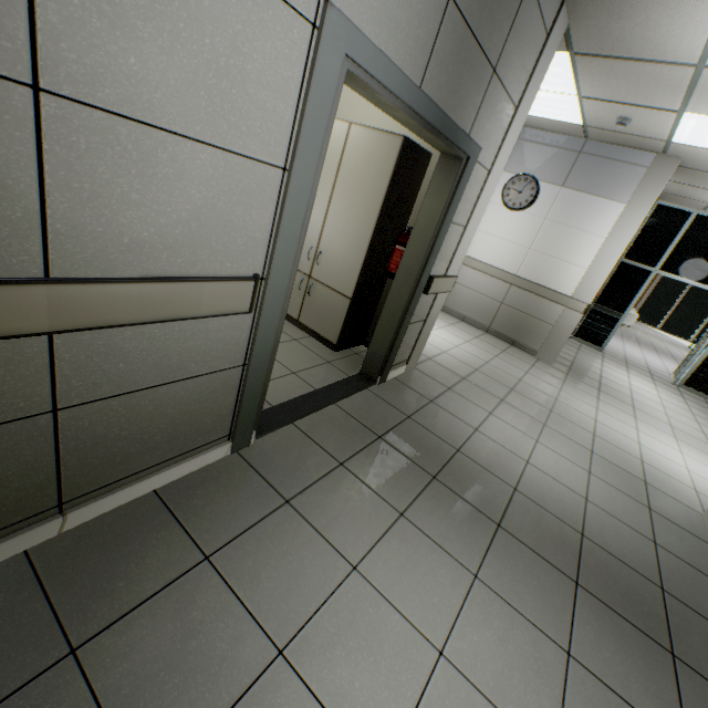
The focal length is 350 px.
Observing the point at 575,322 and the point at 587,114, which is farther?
the point at 575,322

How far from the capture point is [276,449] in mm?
2326

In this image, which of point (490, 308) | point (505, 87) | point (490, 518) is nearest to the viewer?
point (490, 518)

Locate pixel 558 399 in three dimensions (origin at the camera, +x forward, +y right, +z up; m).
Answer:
(4.75, 2.74, -0.62)

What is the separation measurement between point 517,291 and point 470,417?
363 centimetres

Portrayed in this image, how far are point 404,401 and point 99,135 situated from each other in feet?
9.57

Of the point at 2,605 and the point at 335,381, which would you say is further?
the point at 335,381

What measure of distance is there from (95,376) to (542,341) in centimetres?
644

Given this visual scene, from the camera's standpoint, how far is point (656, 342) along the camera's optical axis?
43.5 feet

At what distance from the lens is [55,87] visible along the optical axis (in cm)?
88

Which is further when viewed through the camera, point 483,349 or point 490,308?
point 490,308

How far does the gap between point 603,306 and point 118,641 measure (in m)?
9.89

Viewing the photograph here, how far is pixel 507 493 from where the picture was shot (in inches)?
105

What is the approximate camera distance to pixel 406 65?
1748 mm

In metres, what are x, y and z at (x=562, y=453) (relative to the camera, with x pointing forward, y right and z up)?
(3.50, 2.06, -0.98)

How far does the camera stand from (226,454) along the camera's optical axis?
7.03 feet

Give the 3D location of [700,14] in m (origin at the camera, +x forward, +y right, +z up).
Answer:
(2.31, 2.26, 2.21)

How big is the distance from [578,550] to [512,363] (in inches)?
138

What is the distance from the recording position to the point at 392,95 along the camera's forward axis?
177cm

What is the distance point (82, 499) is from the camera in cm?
153

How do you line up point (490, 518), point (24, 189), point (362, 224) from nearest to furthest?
point (24, 189) < point (490, 518) < point (362, 224)

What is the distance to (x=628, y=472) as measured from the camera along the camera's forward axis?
3561mm

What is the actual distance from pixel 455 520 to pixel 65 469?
208 cm
